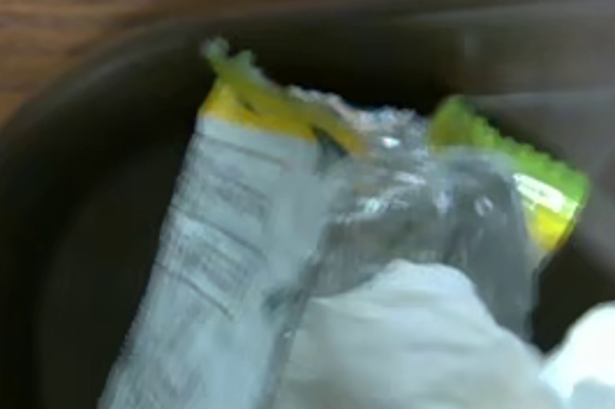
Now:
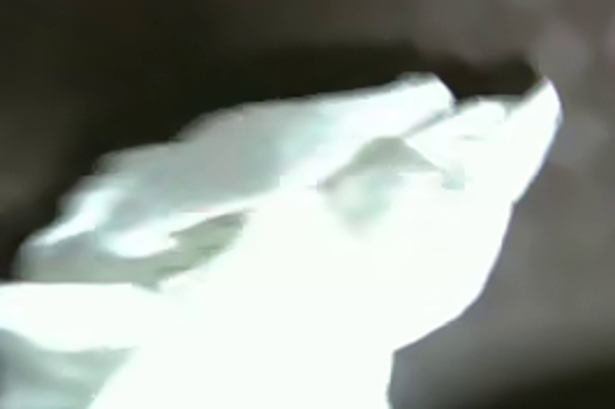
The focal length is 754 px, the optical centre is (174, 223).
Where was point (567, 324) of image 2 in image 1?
out of view
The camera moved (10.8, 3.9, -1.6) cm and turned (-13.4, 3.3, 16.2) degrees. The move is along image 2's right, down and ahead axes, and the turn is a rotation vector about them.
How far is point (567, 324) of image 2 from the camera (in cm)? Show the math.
Match in image 1: out of view, so can't triangulate
Depth ≈ 15.8 cm
